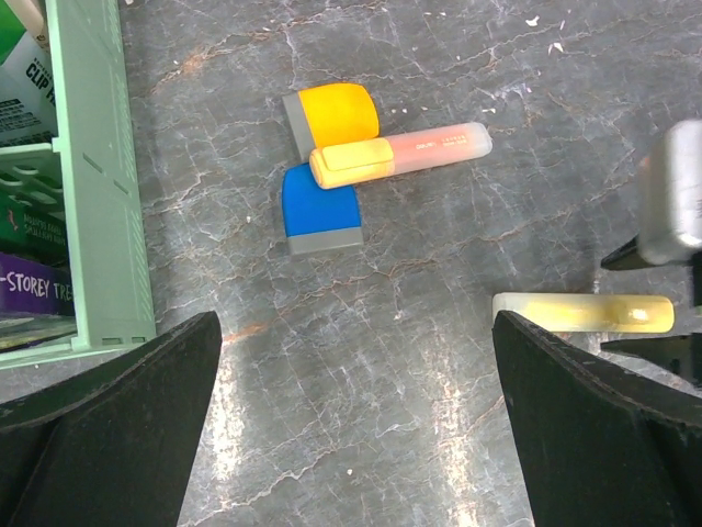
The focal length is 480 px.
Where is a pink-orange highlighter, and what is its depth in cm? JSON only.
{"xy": [370, 159], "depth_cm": 26.4}
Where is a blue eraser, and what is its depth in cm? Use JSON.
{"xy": [321, 211], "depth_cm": 26.7}
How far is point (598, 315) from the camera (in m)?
0.290
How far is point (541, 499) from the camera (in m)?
0.112
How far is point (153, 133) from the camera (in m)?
0.282
